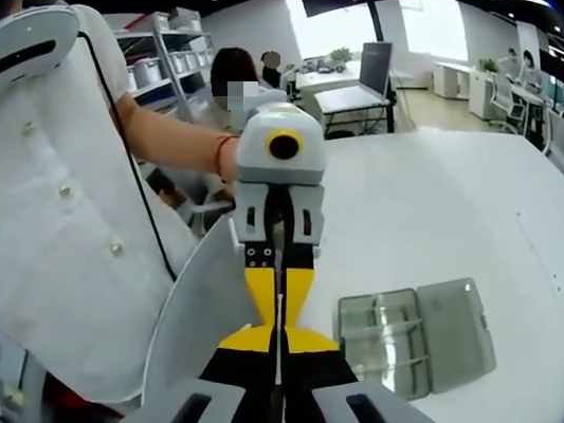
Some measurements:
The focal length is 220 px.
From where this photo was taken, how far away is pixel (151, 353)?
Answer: roughly 7.0 inches
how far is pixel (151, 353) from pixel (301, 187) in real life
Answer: roughly 9.5 inches
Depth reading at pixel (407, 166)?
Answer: roughly 21.9 inches
